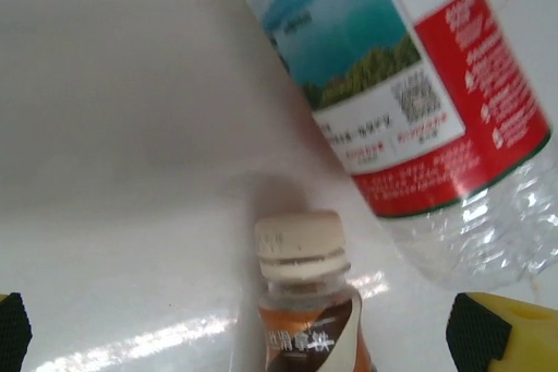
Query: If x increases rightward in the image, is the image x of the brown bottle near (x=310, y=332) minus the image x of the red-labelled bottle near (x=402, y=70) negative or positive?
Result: negative
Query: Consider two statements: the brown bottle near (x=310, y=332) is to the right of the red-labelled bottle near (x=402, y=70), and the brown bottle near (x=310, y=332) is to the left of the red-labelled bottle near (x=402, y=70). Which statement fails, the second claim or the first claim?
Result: the first claim
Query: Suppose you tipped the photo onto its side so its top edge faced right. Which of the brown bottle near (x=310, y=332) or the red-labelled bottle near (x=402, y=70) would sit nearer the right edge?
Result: the red-labelled bottle
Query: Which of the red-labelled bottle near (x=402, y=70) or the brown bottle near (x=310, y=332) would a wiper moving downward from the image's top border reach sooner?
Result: the red-labelled bottle
